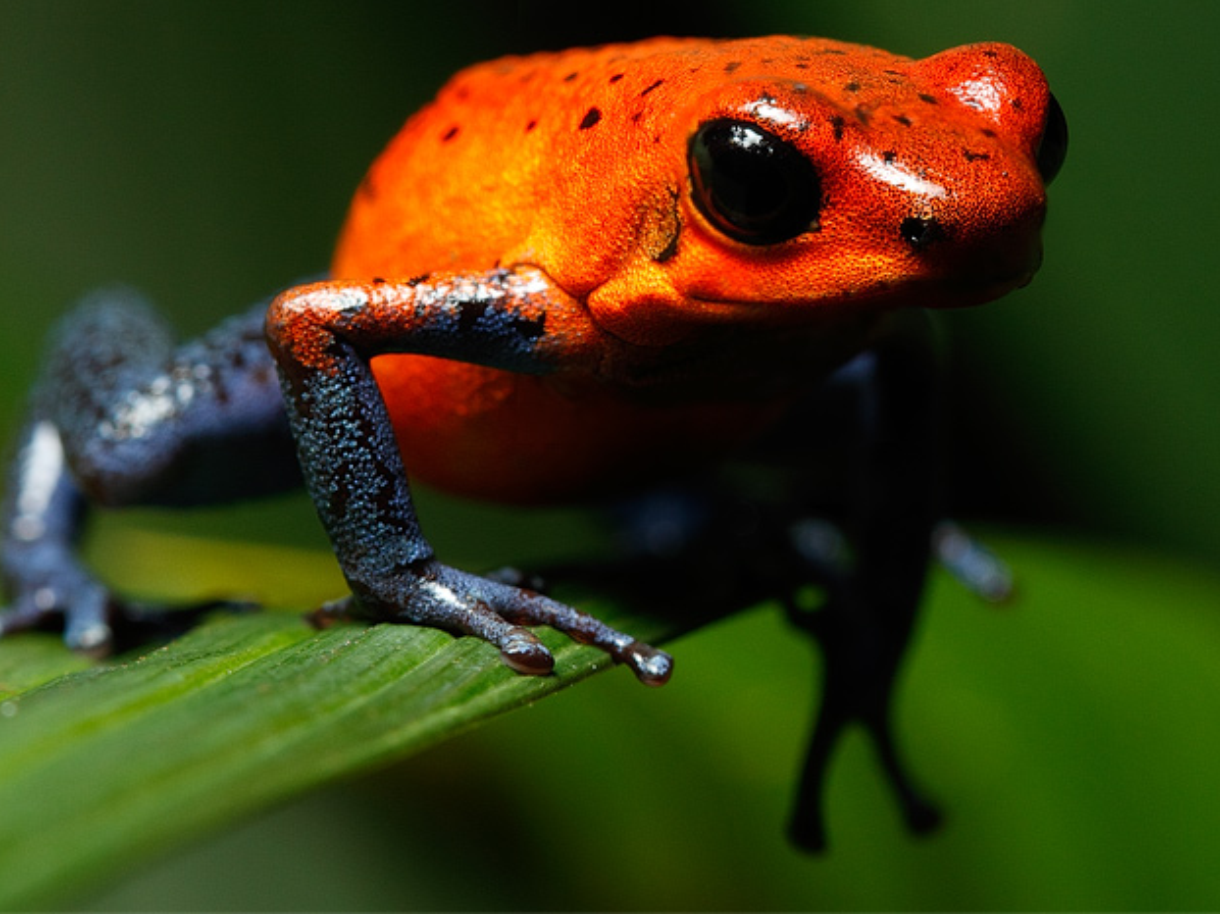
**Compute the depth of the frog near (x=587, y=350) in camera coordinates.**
1.6 inches

